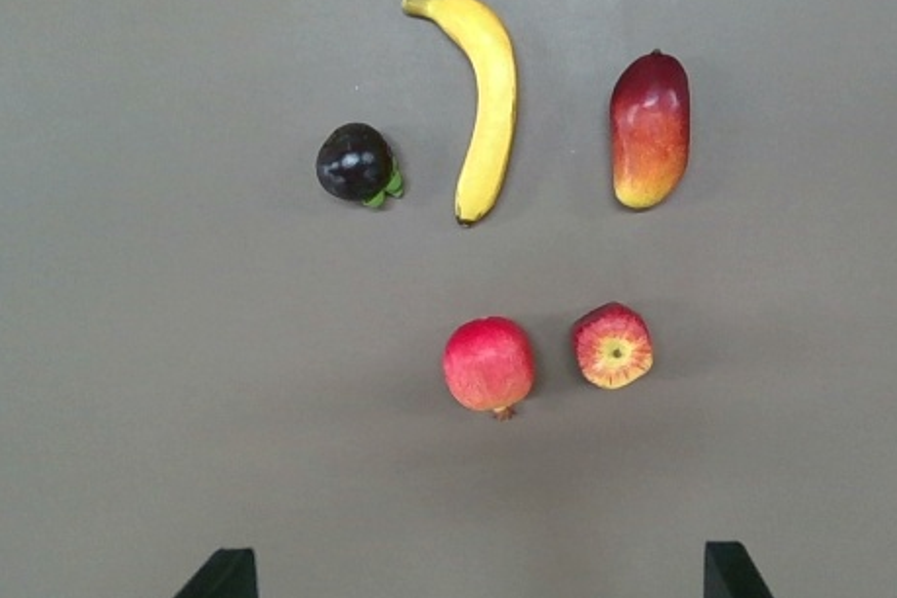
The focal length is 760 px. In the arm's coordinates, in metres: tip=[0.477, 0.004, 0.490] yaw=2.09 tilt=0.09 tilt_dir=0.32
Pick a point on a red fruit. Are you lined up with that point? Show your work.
Red fruit: pixel (491, 370)
Spot straight below the gripper: (531, 247)
Offset right in the picture: about -0.033 m
Offset up in the picture: about -0.090 m
Picture right, in the arm's axes = (cos(yaw), sin(yaw)) = (cos(2.09), sin(2.09)) = (-0.496, 0.868)
Picture up, in the arm's axes = (-sin(yaw), cos(yaw)) = (-0.868, -0.496)
Move = offset right * picture right + offset up * picture up = -0.033 * (-0.496, 0.868) + (-0.090) * (-0.868, -0.496) = (0.094, 0.016) m
Target = tip + move = (0.477, 0.004) + (0.094, 0.016) = (0.571, 0.020) m
Distance to move = sqrt(0.094^2 + 0.016^2) = 0.095 m
Lined up (within 0.02 m)? 0.095 >= 0.02, so no
